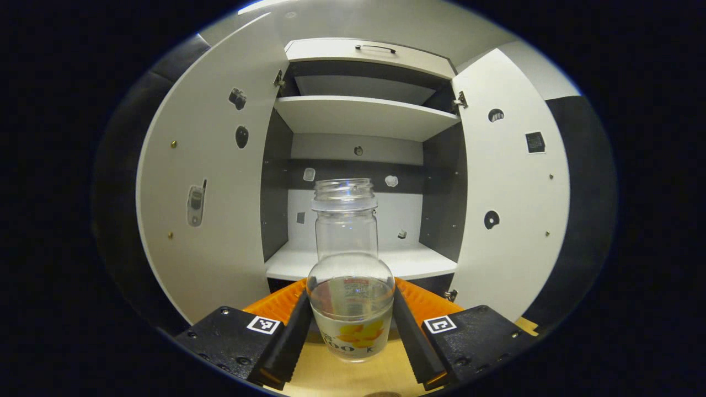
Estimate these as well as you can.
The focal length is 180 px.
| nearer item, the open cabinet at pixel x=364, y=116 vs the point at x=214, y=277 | The point at x=214, y=277 |
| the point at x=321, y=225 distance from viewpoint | 0.102 meters |
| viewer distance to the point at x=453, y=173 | 0.419 meters |
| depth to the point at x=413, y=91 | 0.475 meters |
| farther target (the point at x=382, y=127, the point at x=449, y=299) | The point at x=382, y=127 |
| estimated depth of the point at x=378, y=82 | 0.447 meters |
